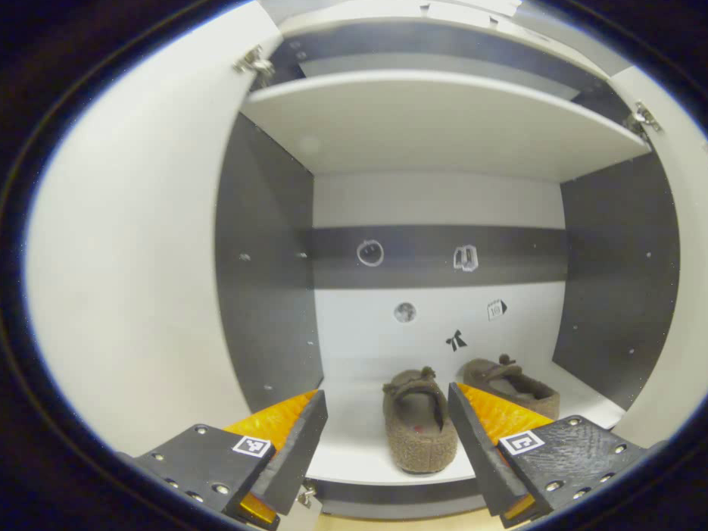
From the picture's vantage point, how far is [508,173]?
36.0 centimetres

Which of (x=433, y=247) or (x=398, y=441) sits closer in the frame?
(x=398, y=441)

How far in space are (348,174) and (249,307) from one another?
1.074ft

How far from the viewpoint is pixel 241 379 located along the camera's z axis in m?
0.183

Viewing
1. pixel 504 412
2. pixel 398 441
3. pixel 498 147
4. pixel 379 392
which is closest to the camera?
pixel 504 412

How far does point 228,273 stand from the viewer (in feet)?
0.635

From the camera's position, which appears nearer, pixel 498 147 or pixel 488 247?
pixel 498 147

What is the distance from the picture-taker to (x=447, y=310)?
1.332 ft

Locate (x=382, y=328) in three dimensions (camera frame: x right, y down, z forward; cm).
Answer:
(5.0, 13.0, 42.5)

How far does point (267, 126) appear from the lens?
23.5 centimetres

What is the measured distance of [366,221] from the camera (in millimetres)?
427

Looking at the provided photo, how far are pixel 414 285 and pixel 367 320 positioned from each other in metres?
0.112

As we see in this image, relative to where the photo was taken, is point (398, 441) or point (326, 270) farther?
point (326, 270)

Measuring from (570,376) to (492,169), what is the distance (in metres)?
0.493

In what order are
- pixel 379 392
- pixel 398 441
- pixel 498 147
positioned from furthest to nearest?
pixel 379 392 → pixel 498 147 → pixel 398 441

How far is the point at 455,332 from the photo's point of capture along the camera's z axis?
0.404m

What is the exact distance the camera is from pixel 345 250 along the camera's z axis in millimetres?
433

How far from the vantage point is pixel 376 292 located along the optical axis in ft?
1.398

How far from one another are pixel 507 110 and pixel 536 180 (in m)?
0.271

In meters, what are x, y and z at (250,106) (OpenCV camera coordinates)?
(-0.116, -0.190, 0.186)

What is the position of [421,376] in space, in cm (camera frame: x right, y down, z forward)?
(9.1, 17.5, 29.6)

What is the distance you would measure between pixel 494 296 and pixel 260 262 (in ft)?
1.291

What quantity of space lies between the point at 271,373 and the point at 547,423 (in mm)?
266
